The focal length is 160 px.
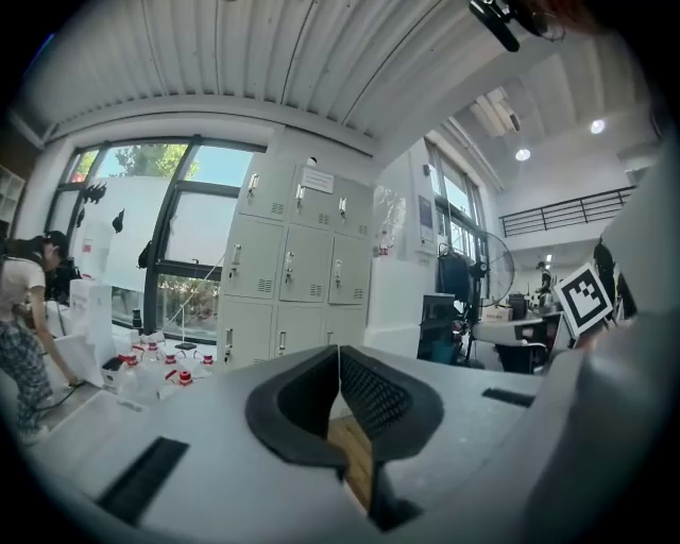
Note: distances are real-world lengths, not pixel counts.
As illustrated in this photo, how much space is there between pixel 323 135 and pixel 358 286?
1753mm

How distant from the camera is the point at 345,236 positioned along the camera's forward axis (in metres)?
1.053

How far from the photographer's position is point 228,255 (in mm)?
760

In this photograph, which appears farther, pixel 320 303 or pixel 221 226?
pixel 221 226

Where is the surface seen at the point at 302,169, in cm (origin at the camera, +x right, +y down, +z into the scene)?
(-24.1, -66.9, 95.5)

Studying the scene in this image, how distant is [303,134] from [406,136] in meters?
1.129

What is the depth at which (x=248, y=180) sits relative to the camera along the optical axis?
2.665 feet

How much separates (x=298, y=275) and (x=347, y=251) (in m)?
0.366

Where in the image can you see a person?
[21,309]

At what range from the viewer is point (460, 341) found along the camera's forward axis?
1.563m

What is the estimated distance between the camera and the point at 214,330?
1225 mm

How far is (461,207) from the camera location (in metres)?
3.479

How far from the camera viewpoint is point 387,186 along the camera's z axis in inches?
73.85

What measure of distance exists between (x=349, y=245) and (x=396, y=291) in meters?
0.491

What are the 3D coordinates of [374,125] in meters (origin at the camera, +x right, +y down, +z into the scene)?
(0.428, -1.709, 1.503)

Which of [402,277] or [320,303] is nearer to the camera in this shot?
[320,303]

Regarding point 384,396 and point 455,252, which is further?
point 455,252

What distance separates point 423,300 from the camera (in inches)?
50.72
